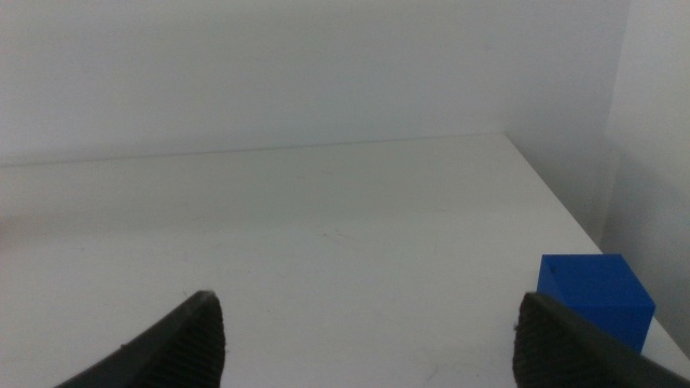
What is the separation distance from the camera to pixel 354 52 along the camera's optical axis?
59.6 cm

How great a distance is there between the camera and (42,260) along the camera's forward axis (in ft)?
1.482

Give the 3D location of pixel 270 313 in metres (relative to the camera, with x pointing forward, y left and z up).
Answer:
(0.369, 0.051, -0.088)

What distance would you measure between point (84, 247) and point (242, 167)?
0.207m

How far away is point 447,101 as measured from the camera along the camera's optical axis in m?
0.628

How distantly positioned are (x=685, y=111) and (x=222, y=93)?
1.696ft

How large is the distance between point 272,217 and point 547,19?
0.401 metres

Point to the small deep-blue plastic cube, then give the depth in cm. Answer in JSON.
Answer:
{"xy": [595, 296], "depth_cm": 28.1}

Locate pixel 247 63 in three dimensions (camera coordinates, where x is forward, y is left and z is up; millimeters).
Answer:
(600, 111, 164)

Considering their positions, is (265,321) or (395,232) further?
(395,232)

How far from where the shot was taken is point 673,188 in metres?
0.526

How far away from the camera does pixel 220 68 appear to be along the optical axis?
1.977 ft

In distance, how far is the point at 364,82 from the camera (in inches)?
24.19

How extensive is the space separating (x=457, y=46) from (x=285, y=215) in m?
0.300

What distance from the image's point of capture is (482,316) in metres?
0.352

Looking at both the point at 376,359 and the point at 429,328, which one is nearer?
the point at 376,359

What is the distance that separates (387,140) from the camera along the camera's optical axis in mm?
654
